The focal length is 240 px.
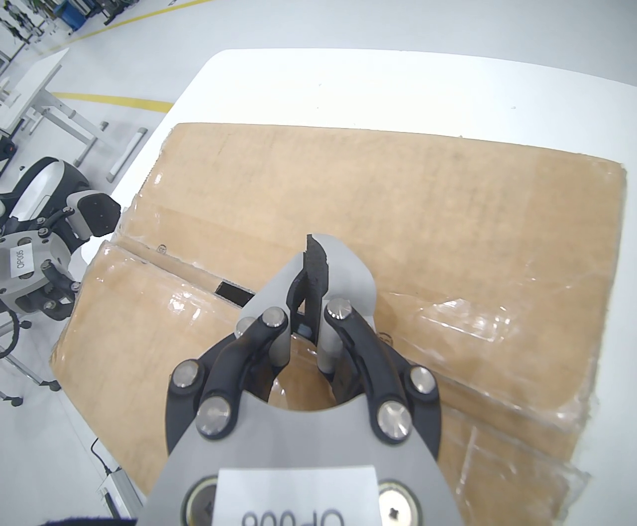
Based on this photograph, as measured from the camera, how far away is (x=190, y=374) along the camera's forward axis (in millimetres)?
69

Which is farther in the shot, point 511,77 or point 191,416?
point 511,77

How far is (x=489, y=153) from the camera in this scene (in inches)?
4.46

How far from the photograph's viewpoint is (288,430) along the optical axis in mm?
56

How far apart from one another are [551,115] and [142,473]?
500 millimetres

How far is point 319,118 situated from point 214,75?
0.340 m

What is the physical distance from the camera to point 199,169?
185 millimetres

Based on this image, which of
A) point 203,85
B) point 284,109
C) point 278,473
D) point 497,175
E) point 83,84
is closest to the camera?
point 278,473

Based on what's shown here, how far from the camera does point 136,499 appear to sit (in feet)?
2.951

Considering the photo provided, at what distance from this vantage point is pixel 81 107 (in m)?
2.313

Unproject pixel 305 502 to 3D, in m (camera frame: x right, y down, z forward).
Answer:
(-0.001, 0.048, 0.044)

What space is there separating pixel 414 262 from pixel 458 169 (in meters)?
0.054

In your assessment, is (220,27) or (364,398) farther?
(220,27)

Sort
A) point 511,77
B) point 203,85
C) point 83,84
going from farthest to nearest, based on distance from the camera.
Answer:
point 83,84 > point 203,85 > point 511,77

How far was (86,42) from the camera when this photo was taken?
3.081 meters

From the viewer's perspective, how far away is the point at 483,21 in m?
1.062

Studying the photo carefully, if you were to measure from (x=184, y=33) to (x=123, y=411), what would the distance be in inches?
123.05

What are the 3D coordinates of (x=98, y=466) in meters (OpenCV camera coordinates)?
(-0.951, 0.946, 0.982)

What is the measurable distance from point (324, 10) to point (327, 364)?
2.228m

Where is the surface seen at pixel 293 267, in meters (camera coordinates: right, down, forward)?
(-0.008, 0.005, 0.114)

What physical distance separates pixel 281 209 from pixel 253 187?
0.031 m

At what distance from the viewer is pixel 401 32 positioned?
3.996ft

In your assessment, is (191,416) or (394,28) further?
(394,28)
